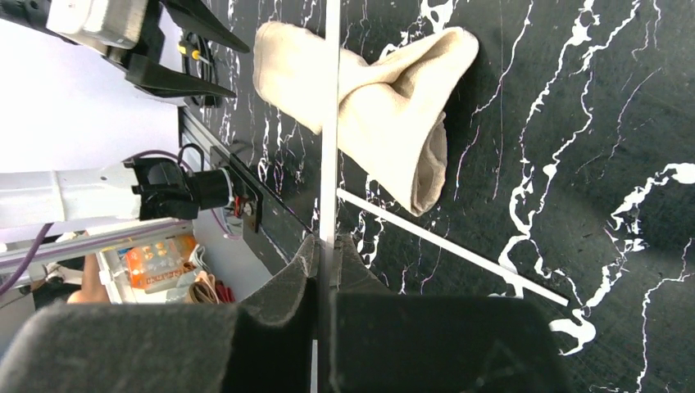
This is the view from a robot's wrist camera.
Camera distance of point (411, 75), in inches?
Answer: 8.9 inches
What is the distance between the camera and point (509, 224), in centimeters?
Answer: 22.1 centimeters
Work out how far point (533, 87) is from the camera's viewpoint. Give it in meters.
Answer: 0.196 meters
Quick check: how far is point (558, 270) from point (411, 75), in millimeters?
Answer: 146 millimeters
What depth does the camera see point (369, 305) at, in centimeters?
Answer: 3.3 centimeters
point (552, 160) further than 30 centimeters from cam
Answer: No
